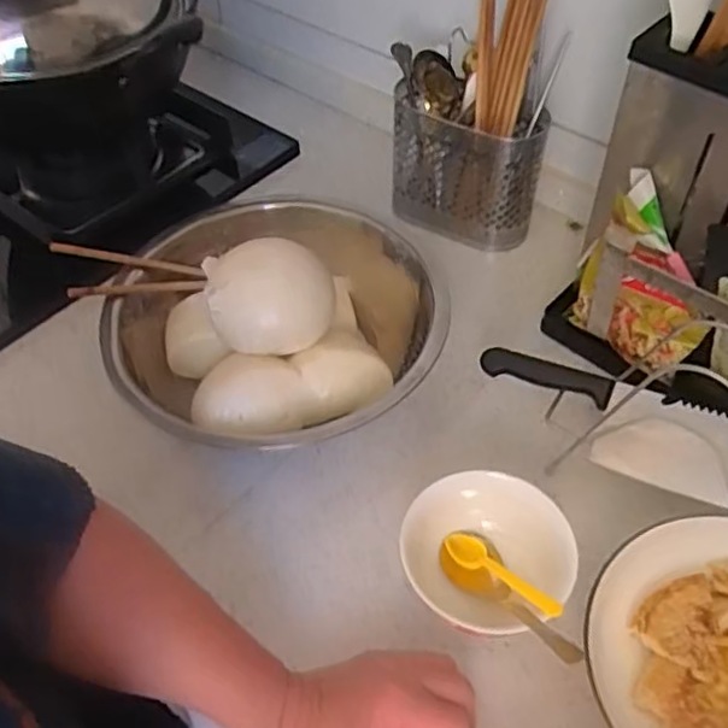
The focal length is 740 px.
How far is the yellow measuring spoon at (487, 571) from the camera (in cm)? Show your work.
Opposite edges: (449, 534), (550, 618)
Actual span across the line of sight: about 8.8 cm
Span in pixels = sqrt((550 - 449)^2 + (618 - 534)^2) = 131 px
Distance = focal length * actual span / span in pixels = 740 * 8.8 / 131 = 49.7 cm
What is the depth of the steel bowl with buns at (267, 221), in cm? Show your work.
Opposite edges: (99, 322), (451, 322)
Actual span across the line of sight: about 30.0 cm
Span in pixels = 451 - 99 = 352 px
Distance = focal length * actual span / span in pixels = 740 * 30.0 / 352 = 63.1 cm
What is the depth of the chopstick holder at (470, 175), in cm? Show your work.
Opposite edges: (392, 147), (539, 179)
Actual span across the line of sight: about 15.1 cm
Span in pixels = sqrt((539 - 392)^2 + (179 - 147)^2) = 150 px
Distance = focal length * actual span / span in pixels = 740 * 15.1 / 150 = 74.5 cm
